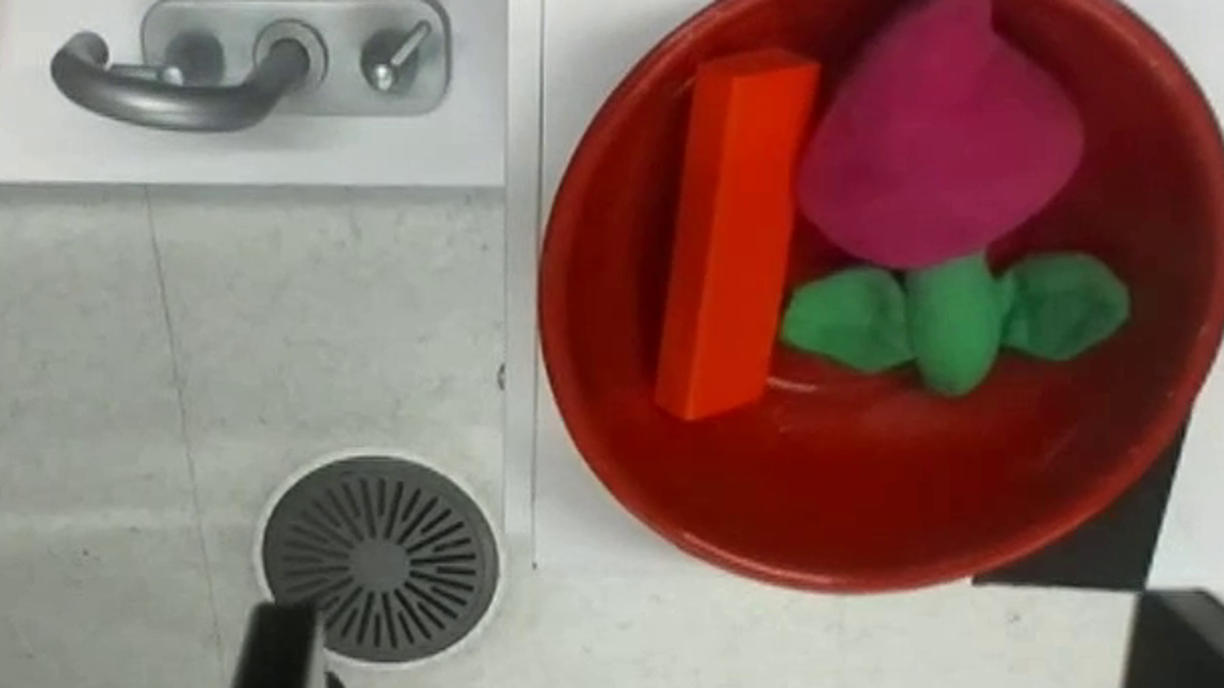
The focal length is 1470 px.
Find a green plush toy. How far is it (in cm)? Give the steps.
Pixel: (873, 319)
Edges: (786, 343), (1129, 307)
Apparent span = √((1129 − 786)² + (343 − 307)²) = 345 px
Physical span ≈ 8.6 cm
Depth = focal length × physical span / apparent span = 1470 × 8.6 / 345 = 36.6 cm
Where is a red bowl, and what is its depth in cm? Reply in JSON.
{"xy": [863, 484], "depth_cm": 38.7}
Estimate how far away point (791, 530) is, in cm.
37.5
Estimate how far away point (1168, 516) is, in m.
0.415
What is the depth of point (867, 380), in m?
0.407
